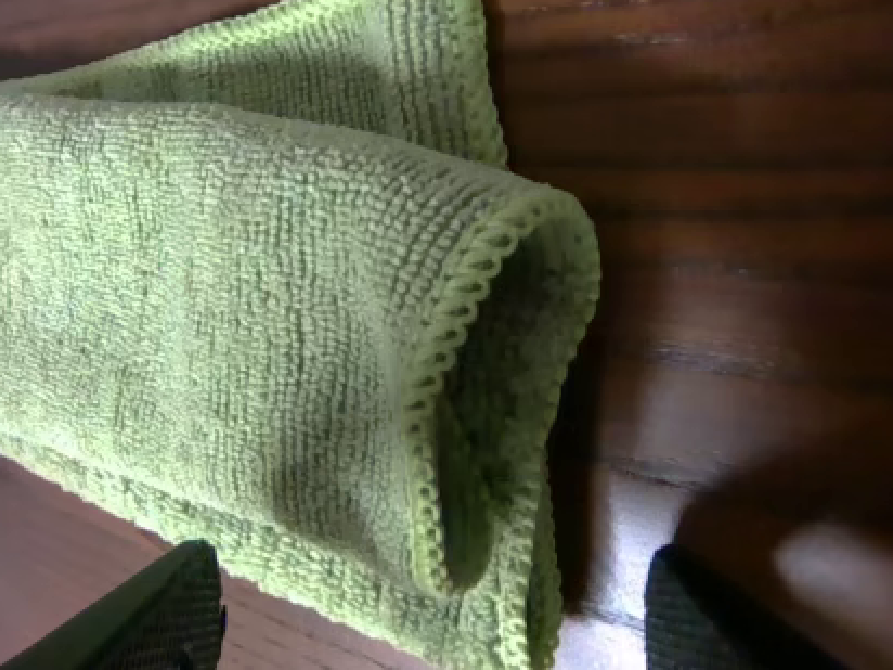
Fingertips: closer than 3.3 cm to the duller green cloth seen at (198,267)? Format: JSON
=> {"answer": false}
